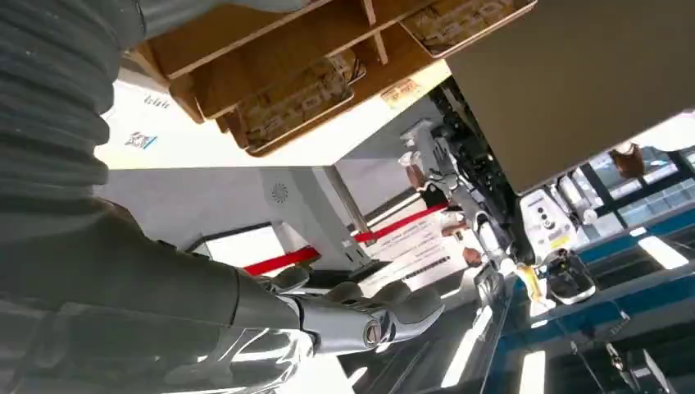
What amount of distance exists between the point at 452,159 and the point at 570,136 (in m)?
1.94

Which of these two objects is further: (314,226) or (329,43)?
(314,226)

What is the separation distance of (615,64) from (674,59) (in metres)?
0.04

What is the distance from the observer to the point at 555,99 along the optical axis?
31.5 cm

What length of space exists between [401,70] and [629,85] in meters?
0.21

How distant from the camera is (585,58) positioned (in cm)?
30.5

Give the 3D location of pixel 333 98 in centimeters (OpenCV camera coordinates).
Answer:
(-0.7, -4.9, 17.2)

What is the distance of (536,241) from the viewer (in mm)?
1941

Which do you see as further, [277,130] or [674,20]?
[674,20]

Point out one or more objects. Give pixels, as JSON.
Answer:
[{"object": "patterned card", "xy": [300, 93]}]

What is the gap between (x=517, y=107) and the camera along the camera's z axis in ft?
1.10

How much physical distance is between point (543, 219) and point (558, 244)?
153 millimetres

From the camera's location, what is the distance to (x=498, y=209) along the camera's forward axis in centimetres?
207.5

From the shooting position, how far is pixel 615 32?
0.968ft

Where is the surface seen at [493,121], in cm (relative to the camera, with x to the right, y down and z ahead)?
(14.4, -7.8, 34.9)

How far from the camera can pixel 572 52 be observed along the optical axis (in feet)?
1.03

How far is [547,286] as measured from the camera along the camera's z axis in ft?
6.81

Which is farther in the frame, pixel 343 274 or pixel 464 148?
pixel 464 148
